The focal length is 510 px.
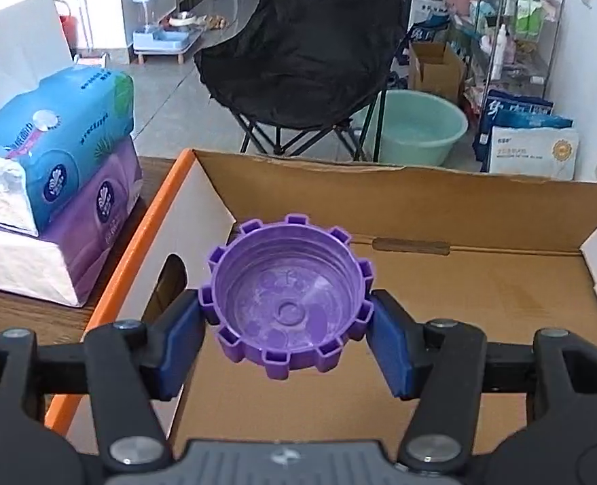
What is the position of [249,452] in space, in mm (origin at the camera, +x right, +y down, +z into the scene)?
(-6, 28, 63)

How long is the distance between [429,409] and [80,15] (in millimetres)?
2855

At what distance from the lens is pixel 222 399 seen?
0.278 metres

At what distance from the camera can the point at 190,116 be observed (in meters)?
2.093

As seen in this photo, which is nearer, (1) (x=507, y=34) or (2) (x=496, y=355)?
(2) (x=496, y=355)

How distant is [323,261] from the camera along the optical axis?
0.164m

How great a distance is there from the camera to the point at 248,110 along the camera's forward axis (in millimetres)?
1331

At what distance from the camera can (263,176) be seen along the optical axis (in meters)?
0.350

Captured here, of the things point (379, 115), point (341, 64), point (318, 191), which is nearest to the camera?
point (318, 191)

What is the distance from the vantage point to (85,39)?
2465mm

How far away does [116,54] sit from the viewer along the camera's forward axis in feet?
8.260

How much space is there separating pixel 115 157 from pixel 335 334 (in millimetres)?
277

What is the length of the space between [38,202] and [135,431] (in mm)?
244

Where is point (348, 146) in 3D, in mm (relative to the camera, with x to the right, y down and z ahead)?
(160, -302, 1584)

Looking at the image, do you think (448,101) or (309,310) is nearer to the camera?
(309,310)

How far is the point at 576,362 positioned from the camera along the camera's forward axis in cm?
8.8

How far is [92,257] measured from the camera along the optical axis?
330 mm

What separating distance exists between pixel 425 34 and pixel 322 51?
3.775 feet

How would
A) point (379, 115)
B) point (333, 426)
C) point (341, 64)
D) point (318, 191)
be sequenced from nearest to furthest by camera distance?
1. point (333, 426)
2. point (318, 191)
3. point (341, 64)
4. point (379, 115)

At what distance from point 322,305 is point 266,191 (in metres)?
0.209

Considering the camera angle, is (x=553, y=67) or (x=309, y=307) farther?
(x=553, y=67)

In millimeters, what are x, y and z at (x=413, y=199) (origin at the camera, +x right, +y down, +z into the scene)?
(81, -29, 348)

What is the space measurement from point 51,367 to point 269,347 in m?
0.062
